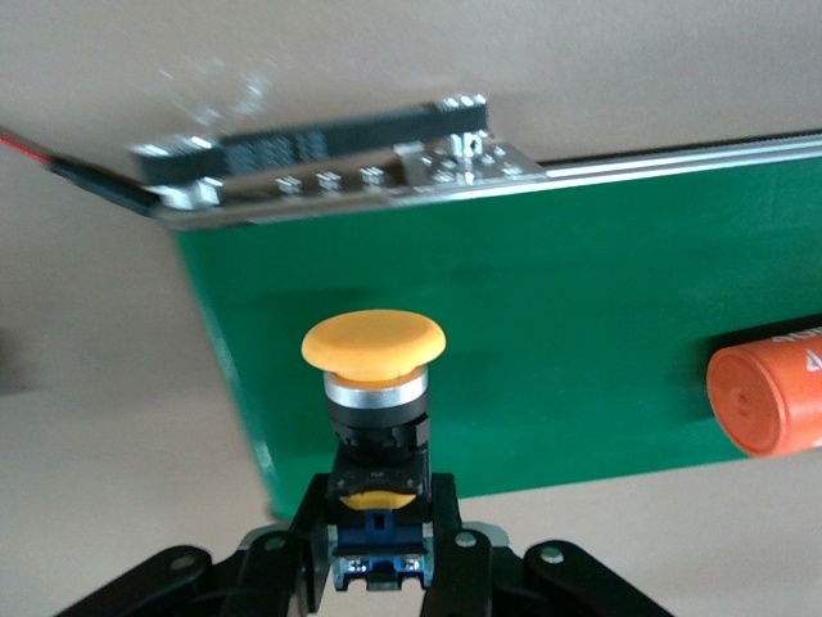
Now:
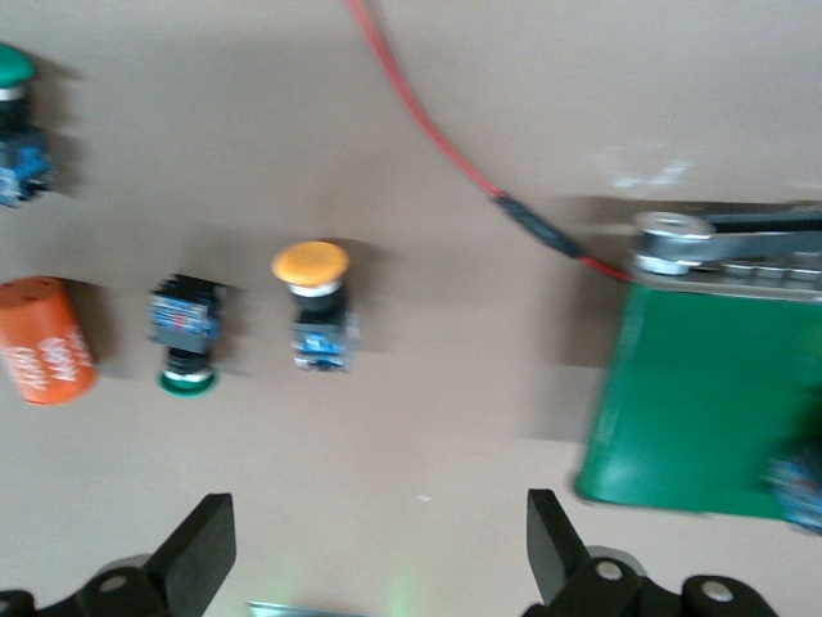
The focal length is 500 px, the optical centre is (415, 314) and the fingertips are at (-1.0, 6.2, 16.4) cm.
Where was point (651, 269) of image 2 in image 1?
[177, 205]
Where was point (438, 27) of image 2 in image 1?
out of view
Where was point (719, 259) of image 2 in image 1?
[249, 175]
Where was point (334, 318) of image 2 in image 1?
out of view
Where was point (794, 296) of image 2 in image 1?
[356, 204]
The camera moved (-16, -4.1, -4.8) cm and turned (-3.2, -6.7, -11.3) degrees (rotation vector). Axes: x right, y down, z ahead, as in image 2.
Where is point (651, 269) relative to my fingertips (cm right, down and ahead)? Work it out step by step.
In image 1: (177, 205)
Lens distortion: small
With the camera's turn undone = (177, 205) rotated by (3.2, 6.7, 11.3) degrees = (269, 143)
Disparity in x = 269 - 651 = -382 px
Pixels from centre = 269 - 415 = -146 px
Depth = (focal length * move right - pixels from centre * move ahead) / disparity = (500 * (-16) - (-146) * (-4.8)) / (-382) = (-8000 - 700.8) / (-382) = -8700.8 / (-382) = 22.8 cm
Right of the camera = (x - centre x) * depth / focal length = (651 - 415) * 22.8 / 500 = 10.8 cm
Down from the camera = (y - centre y) * depth / focal length = (269 - 314) * 22.8 / 500 = -2.1 cm
Offset = (right, down, depth) - fingertips = (10.8, -2.1, 22.8) - (-1.0, 6.2, 16.4) = (11.8, -8.3, 6.4) cm
Between the fingers? no
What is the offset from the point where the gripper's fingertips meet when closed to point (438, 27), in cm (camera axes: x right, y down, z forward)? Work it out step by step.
In image 1: out of view, so can't triangulate
Depth ~ 23.7 cm
Right of the camera = (x - centre x) * depth / focal length = (438 - 415) * 23.7 / 500 = 1.1 cm
Down from the camera = (y - centre y) * depth / focal length = (27 - 314) * 23.7 / 500 = -13.6 cm
Offset = (right, down, depth) - fingertips = (1.1, -13.6, 23.7) - (-1.0, 6.2, 16.4) = (2.1, -19.8, 7.3) cm
Between the fingers? no
